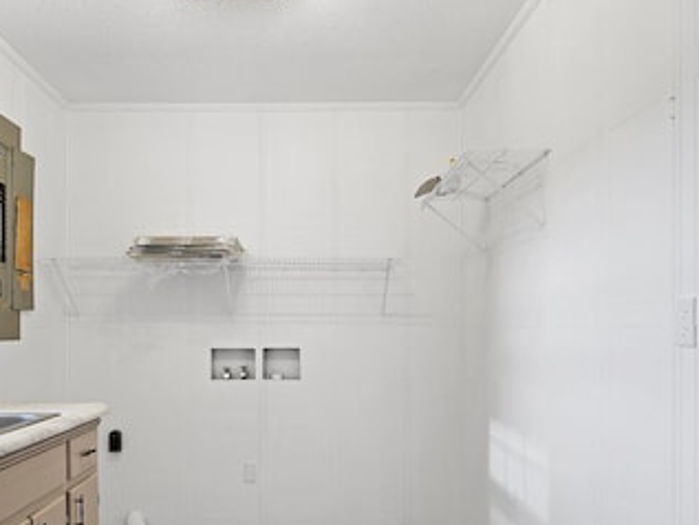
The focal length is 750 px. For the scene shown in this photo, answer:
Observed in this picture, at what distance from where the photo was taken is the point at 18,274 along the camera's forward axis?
141 inches

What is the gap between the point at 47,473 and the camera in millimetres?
2091

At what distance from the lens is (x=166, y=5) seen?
3032mm

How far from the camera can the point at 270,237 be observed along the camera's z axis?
4.29m

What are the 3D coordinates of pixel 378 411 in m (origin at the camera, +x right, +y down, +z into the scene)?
(0.16, 0.85, 4.22)

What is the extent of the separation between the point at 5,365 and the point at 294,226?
1.74m

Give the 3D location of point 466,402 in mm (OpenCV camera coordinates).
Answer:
(643, 786, 4161)

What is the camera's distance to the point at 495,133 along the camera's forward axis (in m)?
3.66

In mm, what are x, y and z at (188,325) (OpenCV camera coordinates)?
(-929, 365, 4222)

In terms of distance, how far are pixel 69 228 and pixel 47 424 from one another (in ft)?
7.89

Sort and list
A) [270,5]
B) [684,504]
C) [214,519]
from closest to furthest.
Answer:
1. [684,504]
2. [270,5]
3. [214,519]

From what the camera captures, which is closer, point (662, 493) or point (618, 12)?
point (662, 493)

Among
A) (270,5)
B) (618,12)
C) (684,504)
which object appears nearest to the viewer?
(684,504)

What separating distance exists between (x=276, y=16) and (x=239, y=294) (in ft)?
5.39

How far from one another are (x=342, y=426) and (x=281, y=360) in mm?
518

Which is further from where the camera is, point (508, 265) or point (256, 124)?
point (256, 124)

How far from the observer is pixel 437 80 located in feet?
13.3

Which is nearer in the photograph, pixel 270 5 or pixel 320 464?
pixel 270 5

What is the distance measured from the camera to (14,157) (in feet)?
11.5

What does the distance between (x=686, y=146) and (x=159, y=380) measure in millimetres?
3131

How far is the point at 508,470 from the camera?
3.29 m

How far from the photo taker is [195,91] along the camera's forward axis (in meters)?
4.14

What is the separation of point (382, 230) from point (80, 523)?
2490 millimetres
